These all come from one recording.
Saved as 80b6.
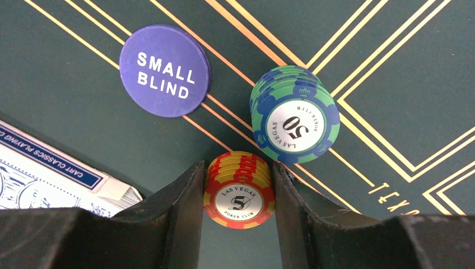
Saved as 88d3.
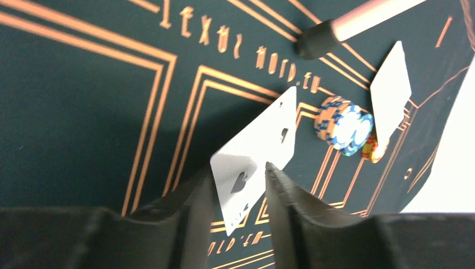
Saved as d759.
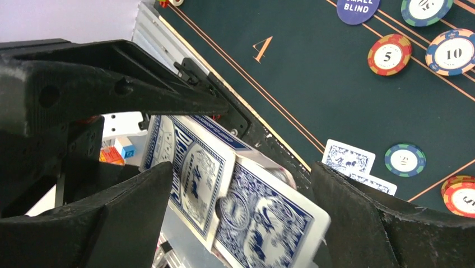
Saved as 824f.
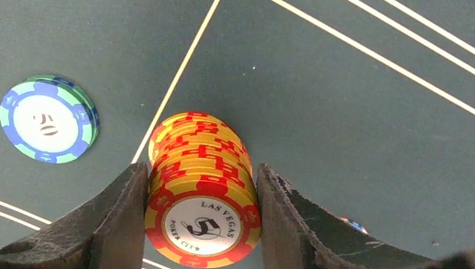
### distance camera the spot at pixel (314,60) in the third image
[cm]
About 33.1 centimetres.

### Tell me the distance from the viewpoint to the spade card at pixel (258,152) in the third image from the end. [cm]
That's 15.0 centimetres.

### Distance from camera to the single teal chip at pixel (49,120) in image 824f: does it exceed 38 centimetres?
No

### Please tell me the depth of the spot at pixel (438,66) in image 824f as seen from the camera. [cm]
Around 16.0 centimetres.

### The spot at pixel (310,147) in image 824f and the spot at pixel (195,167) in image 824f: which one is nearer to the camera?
The spot at pixel (195,167) in image 824f sits closer.

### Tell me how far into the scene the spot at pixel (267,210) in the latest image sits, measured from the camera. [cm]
That's 12.8 centimetres.

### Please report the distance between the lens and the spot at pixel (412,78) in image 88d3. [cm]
Approximately 31.6 centimetres.

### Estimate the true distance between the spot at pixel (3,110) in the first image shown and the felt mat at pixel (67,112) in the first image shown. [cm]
4.1 centimetres

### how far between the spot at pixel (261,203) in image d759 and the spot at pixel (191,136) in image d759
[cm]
Roughly 5.8 centimetres in a straight line.

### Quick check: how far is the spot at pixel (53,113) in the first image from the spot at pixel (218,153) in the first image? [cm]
Roughly 10.2 centimetres in a straight line.

